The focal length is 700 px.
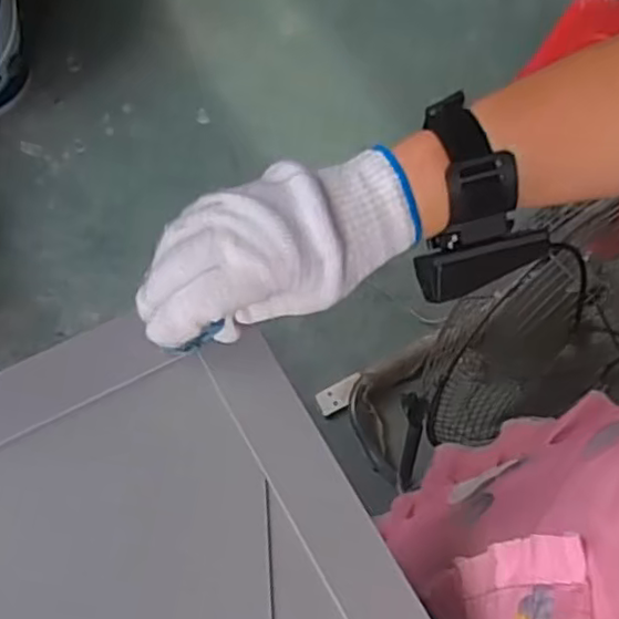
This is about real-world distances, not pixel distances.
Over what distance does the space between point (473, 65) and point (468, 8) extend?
0.165 meters

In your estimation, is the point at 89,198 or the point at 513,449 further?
the point at 89,198

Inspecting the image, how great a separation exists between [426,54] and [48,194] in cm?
100.1

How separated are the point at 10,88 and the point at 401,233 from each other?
4.592 ft

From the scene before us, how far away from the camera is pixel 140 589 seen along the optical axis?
15.37 inches

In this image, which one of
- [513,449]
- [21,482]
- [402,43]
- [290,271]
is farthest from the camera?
[402,43]

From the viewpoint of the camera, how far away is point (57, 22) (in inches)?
63.27

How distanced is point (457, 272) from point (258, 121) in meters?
1.394

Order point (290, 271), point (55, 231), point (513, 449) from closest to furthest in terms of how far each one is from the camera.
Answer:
1. point (290, 271)
2. point (513, 449)
3. point (55, 231)

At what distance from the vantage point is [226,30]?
5.659 feet

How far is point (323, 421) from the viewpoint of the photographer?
1270 millimetres

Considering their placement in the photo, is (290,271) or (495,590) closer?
(290,271)

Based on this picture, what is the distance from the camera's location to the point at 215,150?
1641 mm

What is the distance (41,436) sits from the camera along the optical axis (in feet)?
1.279

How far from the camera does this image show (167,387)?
413 mm

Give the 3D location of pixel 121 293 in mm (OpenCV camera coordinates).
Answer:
(-379, -29, 1399)

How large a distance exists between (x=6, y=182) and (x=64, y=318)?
35.1 centimetres

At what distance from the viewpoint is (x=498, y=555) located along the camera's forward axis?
41.2 centimetres

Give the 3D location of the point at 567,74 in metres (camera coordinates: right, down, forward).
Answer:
(0.124, -0.112, 0.365)

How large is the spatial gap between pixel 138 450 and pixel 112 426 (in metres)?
0.021

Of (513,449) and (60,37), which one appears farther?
(60,37)

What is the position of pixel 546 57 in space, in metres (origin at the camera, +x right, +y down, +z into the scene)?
(0.394, -0.417, 1.259)

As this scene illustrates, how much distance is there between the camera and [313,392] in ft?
4.417
